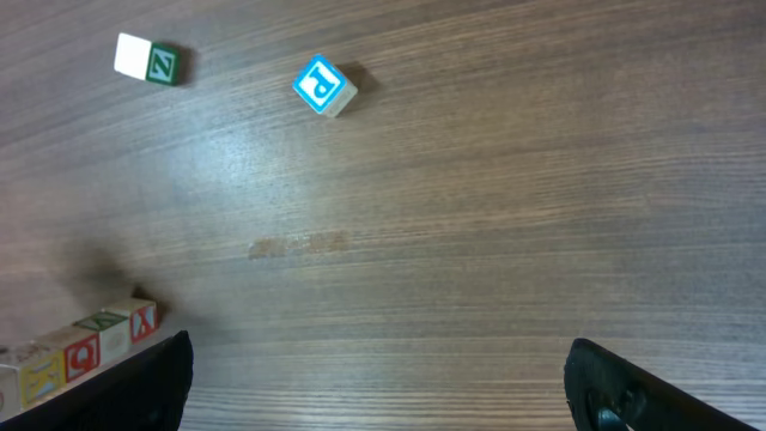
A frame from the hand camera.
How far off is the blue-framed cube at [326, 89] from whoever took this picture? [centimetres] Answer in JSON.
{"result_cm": 26.7}
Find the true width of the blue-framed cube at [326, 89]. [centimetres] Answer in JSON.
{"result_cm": 3.7}
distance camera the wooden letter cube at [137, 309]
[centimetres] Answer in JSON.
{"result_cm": 34.3}
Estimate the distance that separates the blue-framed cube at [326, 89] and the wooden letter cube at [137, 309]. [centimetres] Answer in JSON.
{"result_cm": 25.9}
